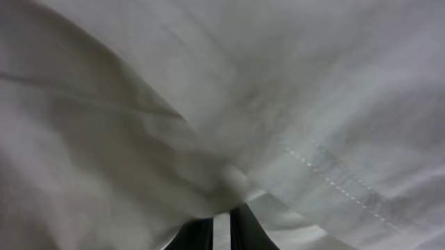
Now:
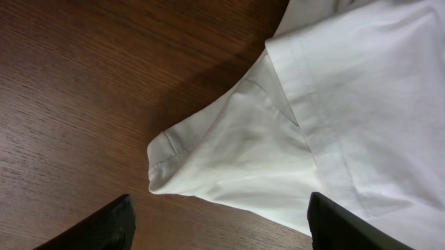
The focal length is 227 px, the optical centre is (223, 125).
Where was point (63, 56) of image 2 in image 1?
out of view
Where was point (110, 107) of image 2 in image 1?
out of view
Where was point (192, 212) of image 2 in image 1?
out of view
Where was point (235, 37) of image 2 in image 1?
out of view
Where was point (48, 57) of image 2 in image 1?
out of view
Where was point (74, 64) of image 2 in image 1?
out of view
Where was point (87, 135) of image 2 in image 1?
out of view
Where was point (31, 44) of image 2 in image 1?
out of view
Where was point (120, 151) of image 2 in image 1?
out of view
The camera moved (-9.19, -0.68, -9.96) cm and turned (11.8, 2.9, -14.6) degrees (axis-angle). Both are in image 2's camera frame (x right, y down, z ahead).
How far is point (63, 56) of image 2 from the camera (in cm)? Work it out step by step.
In image 1: out of view, so can't triangulate
Estimated depth ≈ 14.6 cm
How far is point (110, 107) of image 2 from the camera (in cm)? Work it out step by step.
In image 1: out of view, so can't triangulate
Estimated depth ≈ 15.8 cm
